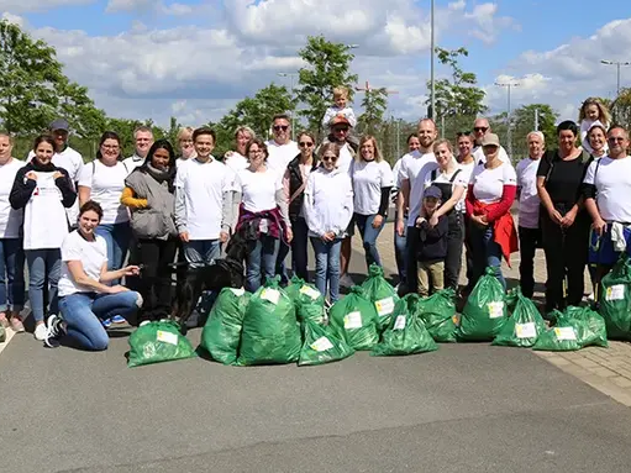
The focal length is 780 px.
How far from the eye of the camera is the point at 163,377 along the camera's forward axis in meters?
5.90

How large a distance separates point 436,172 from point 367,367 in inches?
101

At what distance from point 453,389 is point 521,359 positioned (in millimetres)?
983

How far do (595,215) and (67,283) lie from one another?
4.70 m

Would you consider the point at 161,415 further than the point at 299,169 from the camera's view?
No

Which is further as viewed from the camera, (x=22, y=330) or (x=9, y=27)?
(x=9, y=27)

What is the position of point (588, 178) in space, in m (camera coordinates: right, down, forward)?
(2.44, -0.52, 6.97)

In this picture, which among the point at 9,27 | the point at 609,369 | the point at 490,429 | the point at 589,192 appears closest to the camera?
the point at 490,429

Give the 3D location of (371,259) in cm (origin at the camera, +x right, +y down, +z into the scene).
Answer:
(63, 27, 894)

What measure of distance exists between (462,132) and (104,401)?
487 centimetres

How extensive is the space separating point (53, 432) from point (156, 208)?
9.55 feet

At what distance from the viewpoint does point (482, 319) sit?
21.8 feet

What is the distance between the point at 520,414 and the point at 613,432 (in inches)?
22.9

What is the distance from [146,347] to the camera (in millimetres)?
6268

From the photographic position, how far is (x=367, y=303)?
6587 millimetres

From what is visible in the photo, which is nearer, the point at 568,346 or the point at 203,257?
the point at 568,346

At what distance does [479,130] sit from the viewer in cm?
896

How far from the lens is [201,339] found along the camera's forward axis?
6526 mm

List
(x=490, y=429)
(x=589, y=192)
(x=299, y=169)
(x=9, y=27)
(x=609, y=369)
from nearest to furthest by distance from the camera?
(x=490, y=429) → (x=609, y=369) → (x=589, y=192) → (x=299, y=169) → (x=9, y=27)

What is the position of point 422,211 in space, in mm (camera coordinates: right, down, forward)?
(1058, -243, 7701)

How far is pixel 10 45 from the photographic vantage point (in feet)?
97.0

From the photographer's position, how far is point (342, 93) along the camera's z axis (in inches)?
385

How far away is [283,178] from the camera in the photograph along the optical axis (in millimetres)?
8367
